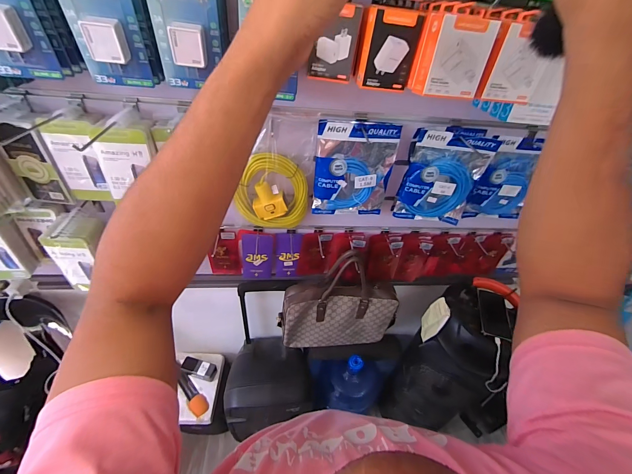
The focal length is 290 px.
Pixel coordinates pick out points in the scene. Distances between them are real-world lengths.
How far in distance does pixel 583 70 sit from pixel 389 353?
1.20 m

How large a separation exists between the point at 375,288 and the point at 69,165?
2.499ft

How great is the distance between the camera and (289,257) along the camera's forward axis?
0.84 metres

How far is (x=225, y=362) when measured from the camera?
3.946 ft

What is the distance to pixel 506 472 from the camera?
0.700 ft

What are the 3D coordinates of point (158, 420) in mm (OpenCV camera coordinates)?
(-114, 133, 210)

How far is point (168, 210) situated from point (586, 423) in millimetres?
360

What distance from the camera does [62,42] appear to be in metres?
0.41

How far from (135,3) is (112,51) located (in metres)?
0.07

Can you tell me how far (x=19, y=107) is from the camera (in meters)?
0.51

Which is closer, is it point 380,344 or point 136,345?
point 136,345

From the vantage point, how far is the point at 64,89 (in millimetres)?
551

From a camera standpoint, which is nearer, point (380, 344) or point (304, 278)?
point (304, 278)

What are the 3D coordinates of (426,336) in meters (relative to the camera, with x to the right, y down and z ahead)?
(0.341, 0.307, 0.894)

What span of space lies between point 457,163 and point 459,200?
101 mm

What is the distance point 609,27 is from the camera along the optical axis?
0.17 m

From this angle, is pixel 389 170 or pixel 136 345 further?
pixel 389 170

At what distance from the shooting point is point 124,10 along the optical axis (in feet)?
1.20

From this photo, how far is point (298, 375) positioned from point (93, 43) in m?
1.03

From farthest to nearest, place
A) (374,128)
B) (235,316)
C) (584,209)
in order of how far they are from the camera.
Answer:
(235,316) → (374,128) → (584,209)

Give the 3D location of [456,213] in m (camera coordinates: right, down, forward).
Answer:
(0.356, -0.061, 0.734)

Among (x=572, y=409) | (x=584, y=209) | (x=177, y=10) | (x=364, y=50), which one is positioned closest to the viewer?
(x=572, y=409)

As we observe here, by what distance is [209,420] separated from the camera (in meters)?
1.03
